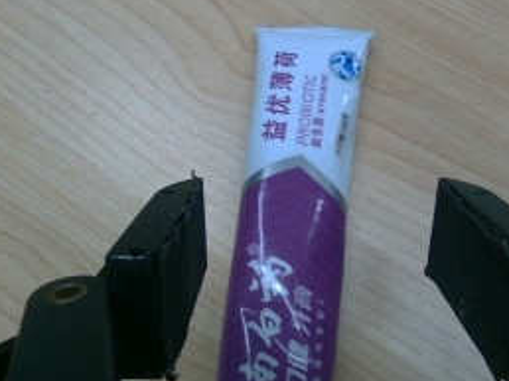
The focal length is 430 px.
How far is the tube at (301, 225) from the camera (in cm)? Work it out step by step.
Real size ≈ 3.3 cm
Edge pixels: (240, 218), (343, 230)
Apparent size = √((343 − 240)² + (230 − 218)²) = 104 px
Distance from the camera = focal length × real size / apparent size = 430 × 3.3 / 104 = 13.6 cm
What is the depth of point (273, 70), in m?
0.151
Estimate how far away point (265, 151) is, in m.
0.140
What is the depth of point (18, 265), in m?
0.146
